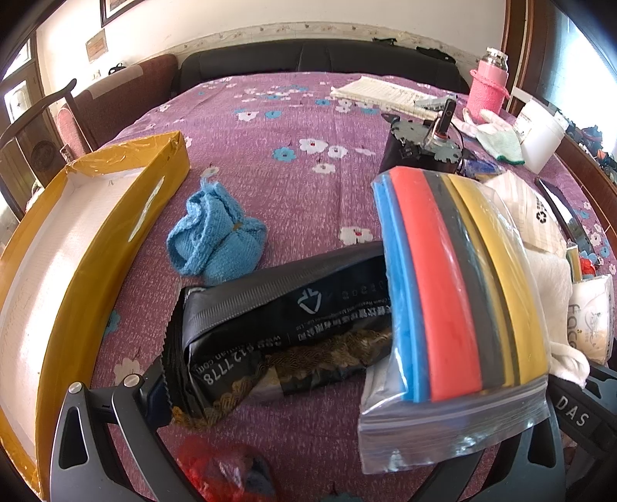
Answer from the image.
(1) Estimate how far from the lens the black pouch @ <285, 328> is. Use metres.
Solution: about 0.080m
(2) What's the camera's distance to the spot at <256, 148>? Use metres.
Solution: about 0.216m
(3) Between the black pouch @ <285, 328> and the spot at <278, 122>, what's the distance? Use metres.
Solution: about 0.260m
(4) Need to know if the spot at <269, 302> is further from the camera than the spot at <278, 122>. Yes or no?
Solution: no
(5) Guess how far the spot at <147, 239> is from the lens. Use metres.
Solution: about 0.149m
